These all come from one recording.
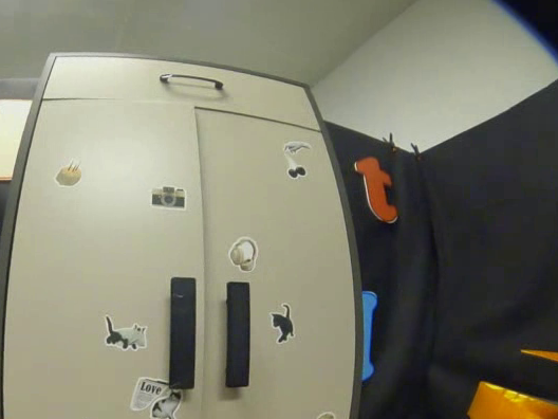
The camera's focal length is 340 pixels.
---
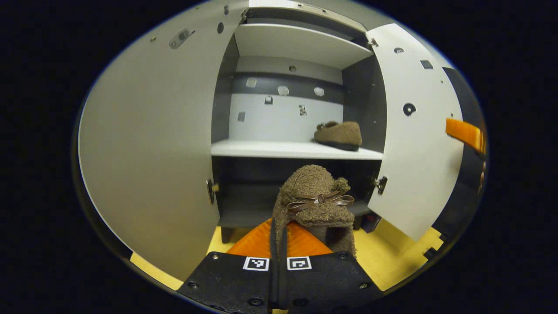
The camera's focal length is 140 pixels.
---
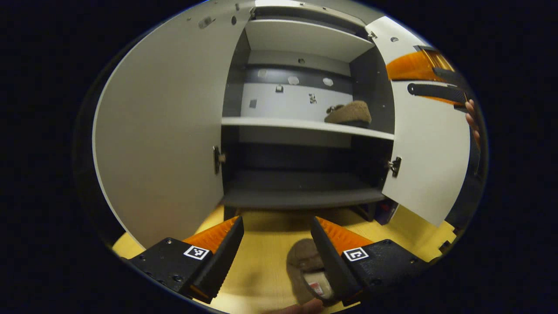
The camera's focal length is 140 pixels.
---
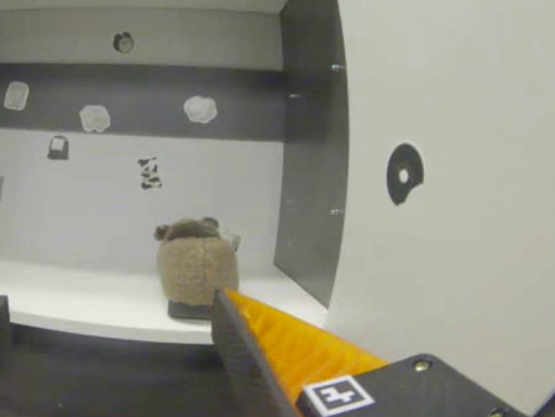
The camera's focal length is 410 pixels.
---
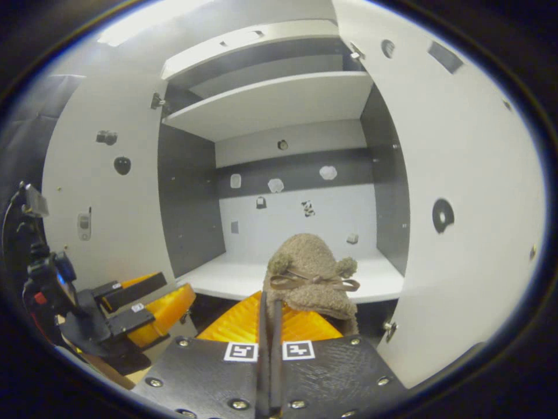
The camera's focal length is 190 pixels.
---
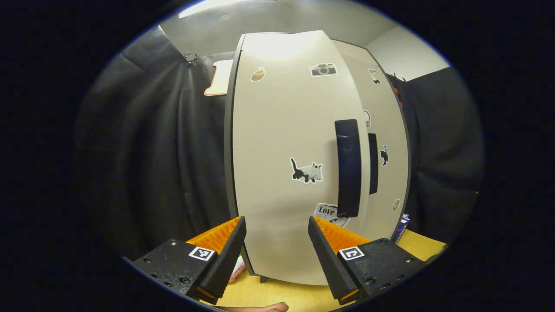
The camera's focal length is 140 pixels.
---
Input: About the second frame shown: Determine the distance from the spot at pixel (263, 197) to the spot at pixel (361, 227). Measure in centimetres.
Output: 39.8 centimeters
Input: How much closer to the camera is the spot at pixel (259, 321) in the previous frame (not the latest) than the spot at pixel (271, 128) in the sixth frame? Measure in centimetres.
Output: 15.6 centimeters
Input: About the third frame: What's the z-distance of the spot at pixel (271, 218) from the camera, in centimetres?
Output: 39.8 centimeters
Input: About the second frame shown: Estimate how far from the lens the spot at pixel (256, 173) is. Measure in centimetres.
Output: 55.1 centimeters
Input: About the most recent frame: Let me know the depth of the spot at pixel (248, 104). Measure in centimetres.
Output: 26.2 centimeters
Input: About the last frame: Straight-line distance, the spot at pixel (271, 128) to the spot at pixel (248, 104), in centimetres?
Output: 8.3 centimeters
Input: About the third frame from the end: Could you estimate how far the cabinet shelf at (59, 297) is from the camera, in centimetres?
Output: 35.0 centimeters
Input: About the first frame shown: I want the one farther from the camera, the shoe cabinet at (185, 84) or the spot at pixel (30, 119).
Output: the shoe cabinet at (185, 84)
